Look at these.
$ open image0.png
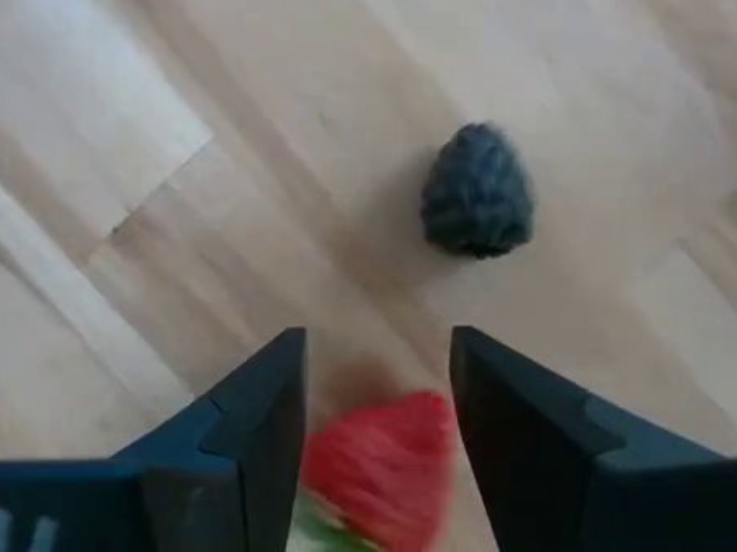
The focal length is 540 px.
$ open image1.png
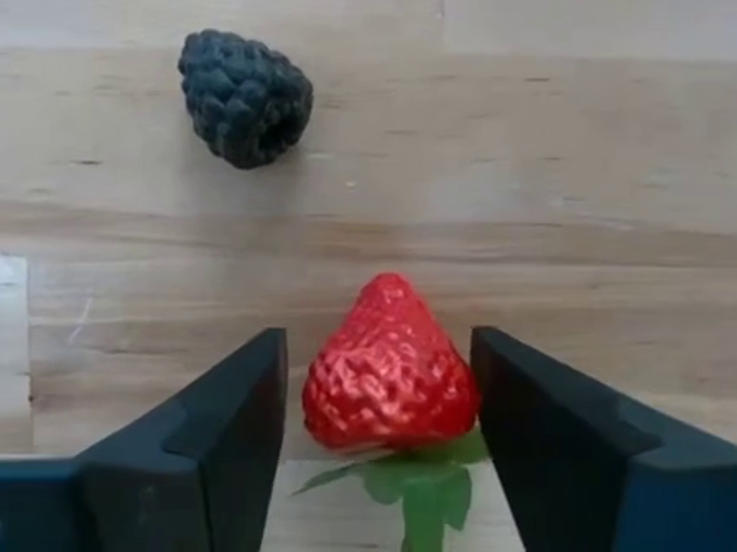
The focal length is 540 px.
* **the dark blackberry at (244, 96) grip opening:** 0.027 m
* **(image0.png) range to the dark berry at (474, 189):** 0.103 m
